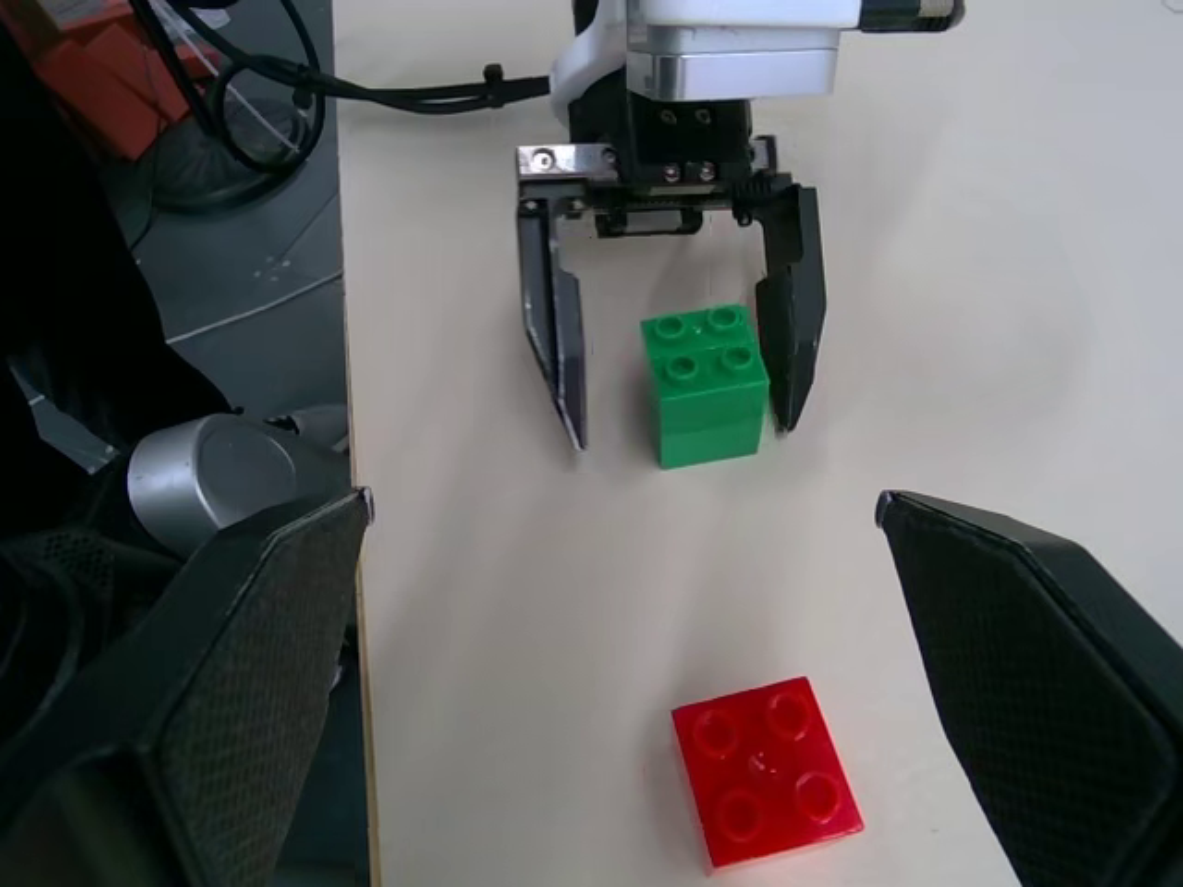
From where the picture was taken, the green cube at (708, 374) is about 0.199 metres away.
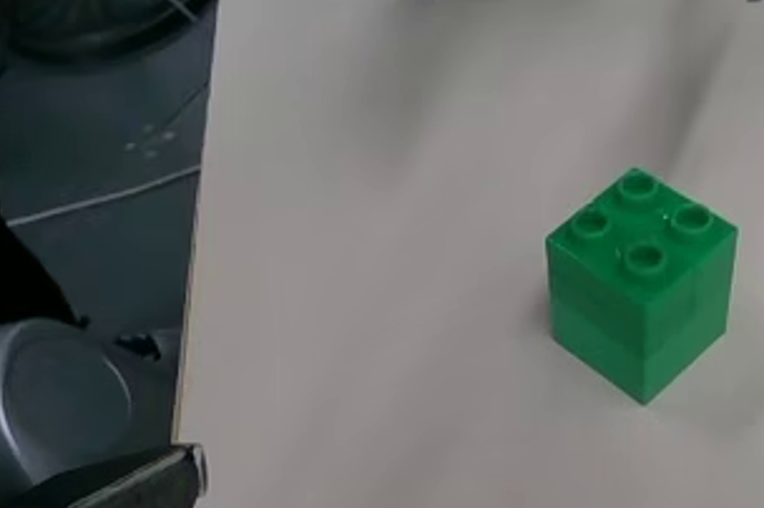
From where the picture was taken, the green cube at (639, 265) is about 0.209 metres away.
